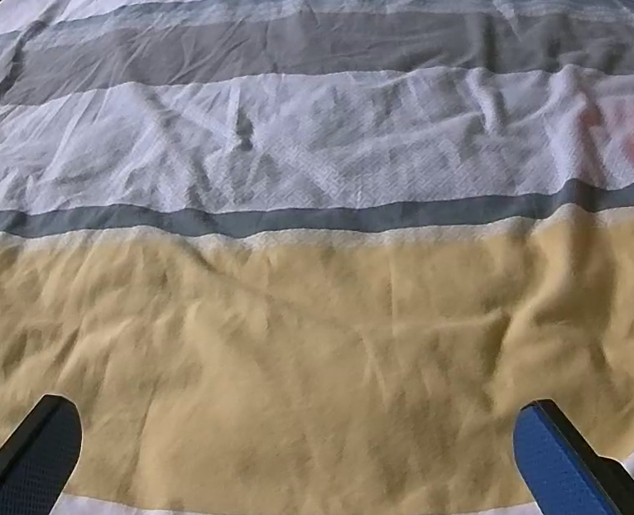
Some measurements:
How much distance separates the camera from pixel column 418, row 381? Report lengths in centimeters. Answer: 22.8 cm.
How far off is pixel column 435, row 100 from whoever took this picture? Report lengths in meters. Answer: 0.408 m.
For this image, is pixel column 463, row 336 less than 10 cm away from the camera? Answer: No.
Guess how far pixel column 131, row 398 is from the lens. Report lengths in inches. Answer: 9.5 in.
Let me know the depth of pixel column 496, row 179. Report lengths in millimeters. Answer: 336 mm.
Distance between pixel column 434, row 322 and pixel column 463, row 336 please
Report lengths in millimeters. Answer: 19 mm.
